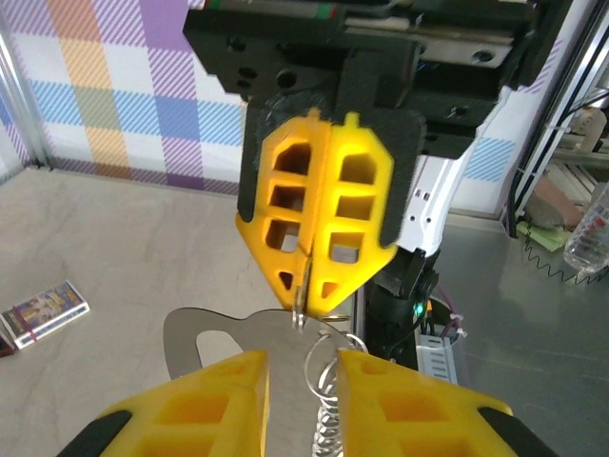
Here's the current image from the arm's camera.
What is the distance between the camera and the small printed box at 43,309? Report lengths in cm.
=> 49.3 cm.
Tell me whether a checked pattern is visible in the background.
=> Yes, there is a checked pattern in the background.
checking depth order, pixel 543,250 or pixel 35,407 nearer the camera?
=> Pixel 35,407.
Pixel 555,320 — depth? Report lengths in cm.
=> 56.8 cm.
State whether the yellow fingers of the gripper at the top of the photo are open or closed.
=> The yellow fingers of the upper gripper are closed together.
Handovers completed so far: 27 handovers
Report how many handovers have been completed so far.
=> So far, 27 handovers have been completed.
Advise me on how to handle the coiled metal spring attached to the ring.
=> Hold it gently by the ring and avoid pulling hard, so the coil doesn't stretch or tangle.
